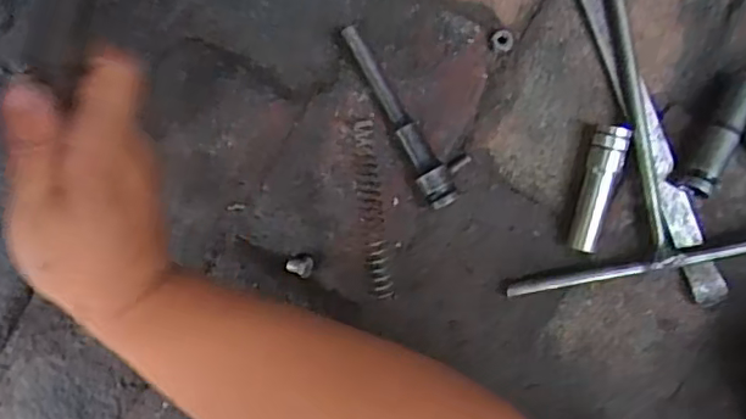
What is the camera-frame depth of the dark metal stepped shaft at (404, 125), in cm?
43.2
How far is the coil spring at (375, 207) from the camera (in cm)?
44.1
